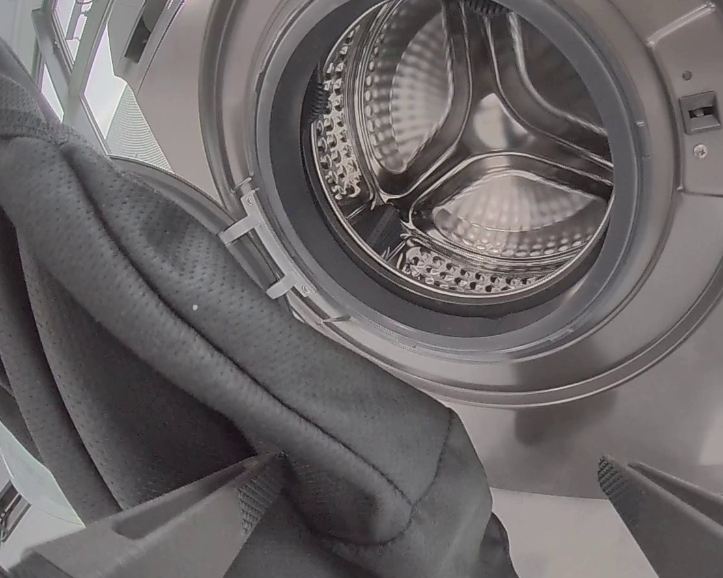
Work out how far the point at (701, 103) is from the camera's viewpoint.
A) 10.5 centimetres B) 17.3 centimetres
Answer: A
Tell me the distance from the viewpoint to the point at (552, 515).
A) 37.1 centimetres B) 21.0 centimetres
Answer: A
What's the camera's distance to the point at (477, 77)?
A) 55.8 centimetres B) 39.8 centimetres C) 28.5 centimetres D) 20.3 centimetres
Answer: B
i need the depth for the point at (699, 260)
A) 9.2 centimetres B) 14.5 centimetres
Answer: B
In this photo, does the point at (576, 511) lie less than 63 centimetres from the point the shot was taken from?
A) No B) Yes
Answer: B
